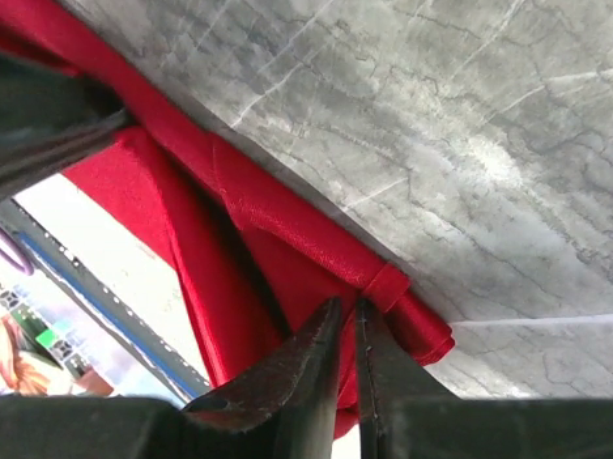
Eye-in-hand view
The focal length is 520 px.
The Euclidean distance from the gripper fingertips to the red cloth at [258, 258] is 3cm.
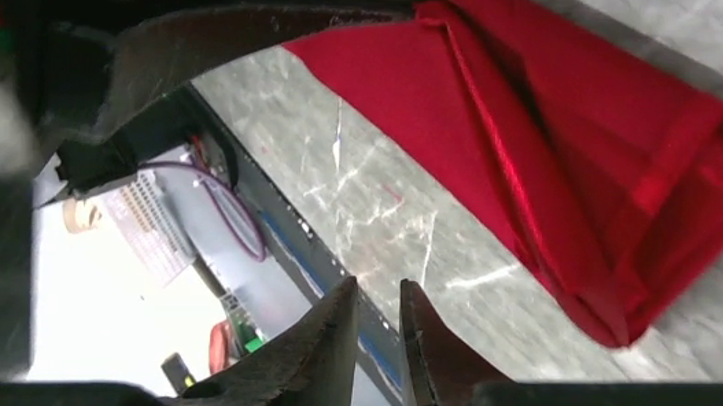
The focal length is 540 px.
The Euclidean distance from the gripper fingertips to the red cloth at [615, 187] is 7cm.
